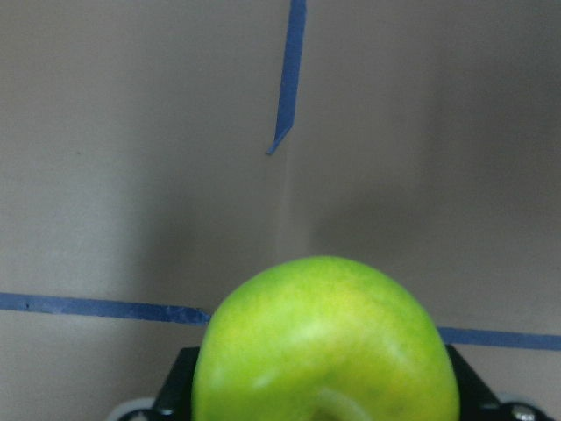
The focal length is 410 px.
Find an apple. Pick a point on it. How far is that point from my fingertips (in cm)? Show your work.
Where the fingertips would meet: at (314, 357), depth ≈ 16.0 cm
Apple: at (320, 339), depth ≈ 12.5 cm
Forward = object depth − fingertip depth = 12.5 − 16.0 = -3.5 cm
Right of the fingertips ≈ -0.1 cm
Down from the fingertips ≈ -1.8 cm
Straight-line distance = √(forward² + right² + down²) = √((-3.5)² + (-0.1)² + (-1.8)²) = 3.9 cm
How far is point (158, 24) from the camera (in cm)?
22.8
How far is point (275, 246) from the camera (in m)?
0.241
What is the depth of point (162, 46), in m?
0.229
